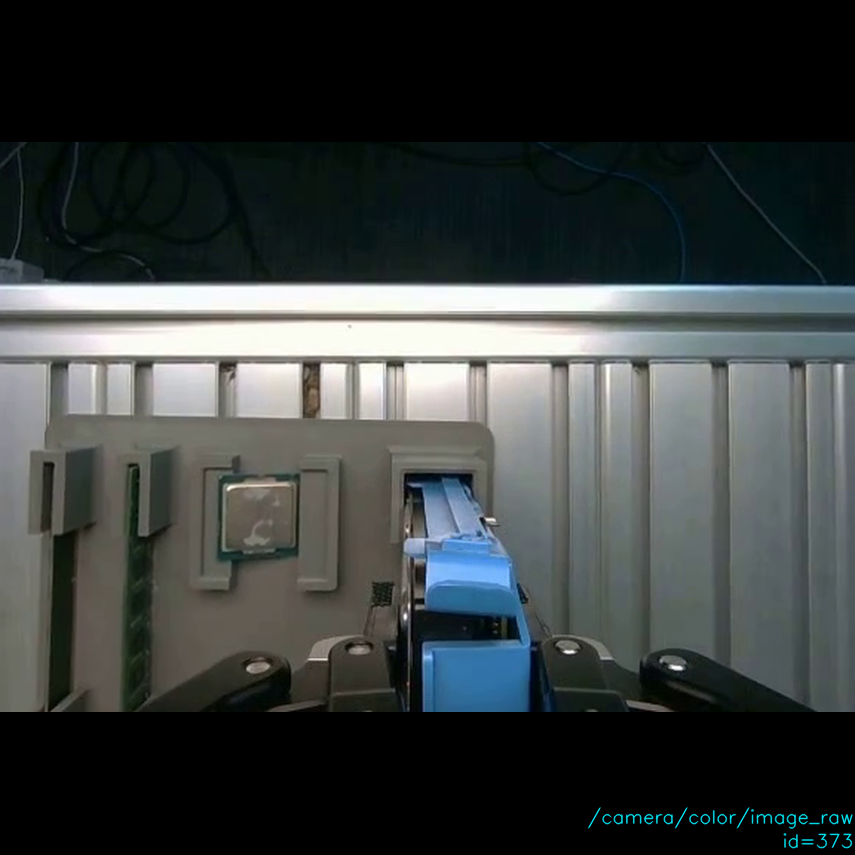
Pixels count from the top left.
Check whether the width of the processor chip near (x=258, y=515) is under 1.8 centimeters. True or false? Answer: False
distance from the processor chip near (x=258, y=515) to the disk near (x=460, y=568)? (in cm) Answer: About 16.0 centimeters
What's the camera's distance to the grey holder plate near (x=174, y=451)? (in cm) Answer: About 26.6 centimeters
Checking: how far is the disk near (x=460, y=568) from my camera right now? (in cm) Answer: About 12.4 centimeters
